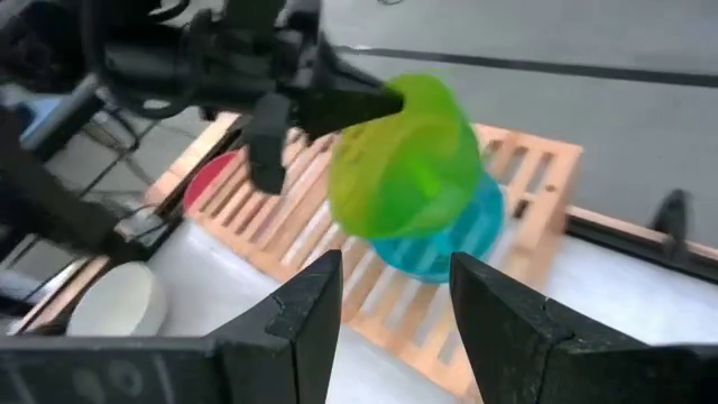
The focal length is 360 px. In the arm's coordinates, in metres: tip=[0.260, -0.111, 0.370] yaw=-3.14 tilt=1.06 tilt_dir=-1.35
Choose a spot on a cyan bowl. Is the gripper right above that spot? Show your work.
Cyan bowl: at (454, 240)
Spot straight below the gripper: below the image
Error right in the image ≈ 0.000 m
Error up in the image ≈ 0.115 m
Image right, in the arm's axes = (cos(yaw), sin(yaw)) = (cos(-3.14), sin(-3.14)) = (-1.000, -0.002)
Image up, in the arm's axes = (-sin(yaw), cos(yaw)) = (0.002, -1.000)
Move = error right * image right + error up * image up = 0.000 * (-1.000, -0.002) + 0.115 * (0.002, -1.000) = (0.000, -0.115) m
New position = tip + move = (0.260, -0.111) + (0.000, -0.115) = (0.260, -0.226) m
Distance to move = sqrt(0.000^2 + (-0.115)^2) = 0.115 m
Lined up (within 0.02 m)? 0.115 >= 0.02, so no
